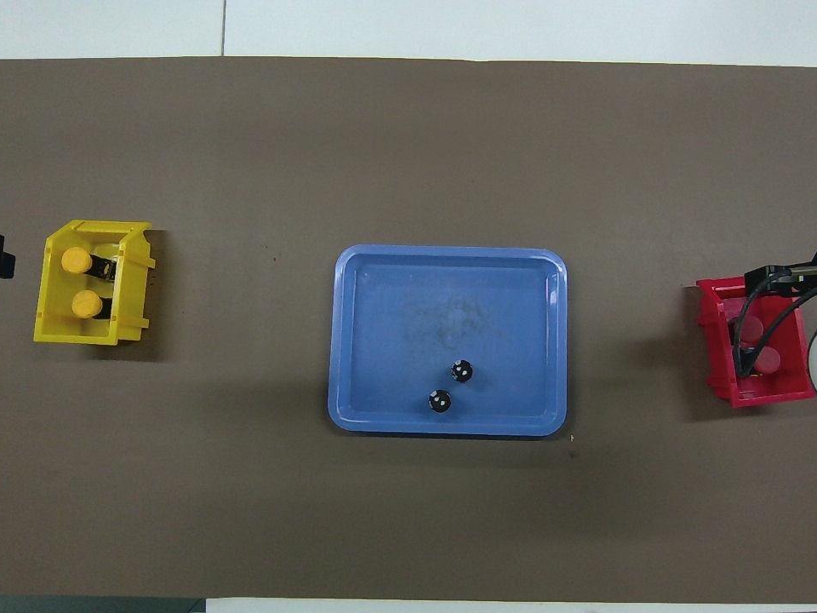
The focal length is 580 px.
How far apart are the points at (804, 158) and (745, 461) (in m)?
0.461
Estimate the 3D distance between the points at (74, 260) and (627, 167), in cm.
79.1
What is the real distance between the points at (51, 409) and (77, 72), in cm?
51.1
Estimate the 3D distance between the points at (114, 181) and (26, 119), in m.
0.169
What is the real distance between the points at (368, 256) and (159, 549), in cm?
50.2
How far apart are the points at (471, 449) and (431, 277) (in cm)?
25.6
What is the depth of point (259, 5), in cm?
91.5
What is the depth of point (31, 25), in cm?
92.1
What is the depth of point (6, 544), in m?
0.816
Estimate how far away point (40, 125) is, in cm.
88.9
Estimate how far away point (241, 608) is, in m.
0.810
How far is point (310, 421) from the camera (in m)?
0.841
